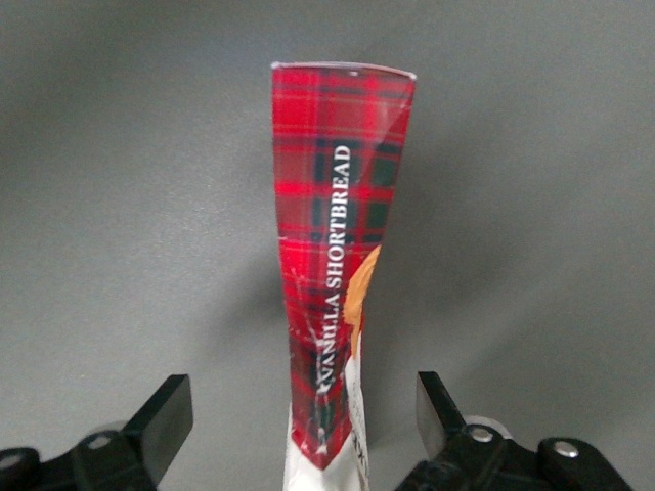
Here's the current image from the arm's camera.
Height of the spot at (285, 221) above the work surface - 10 cm
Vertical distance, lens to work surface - 22 cm
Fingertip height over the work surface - 7 cm
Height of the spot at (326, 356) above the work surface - 11 cm
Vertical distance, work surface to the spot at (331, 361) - 11 cm
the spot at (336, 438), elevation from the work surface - 11 cm
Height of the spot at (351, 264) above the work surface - 10 cm
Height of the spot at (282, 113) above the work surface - 10 cm
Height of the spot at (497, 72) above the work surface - 0 cm
